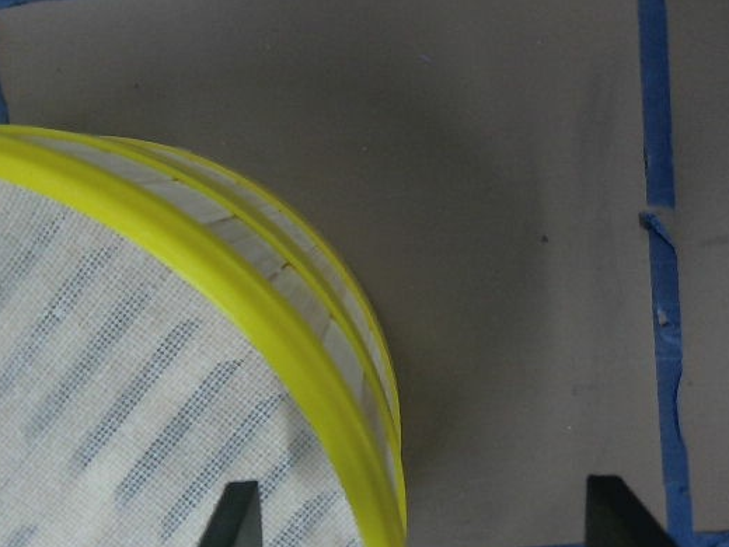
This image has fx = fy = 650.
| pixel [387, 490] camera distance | 0.134 m |
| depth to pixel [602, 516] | 0.138 m |
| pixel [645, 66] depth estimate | 0.227 m |
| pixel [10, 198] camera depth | 0.149 m |
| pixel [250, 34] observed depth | 0.233 m |
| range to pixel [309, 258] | 0.181 m |
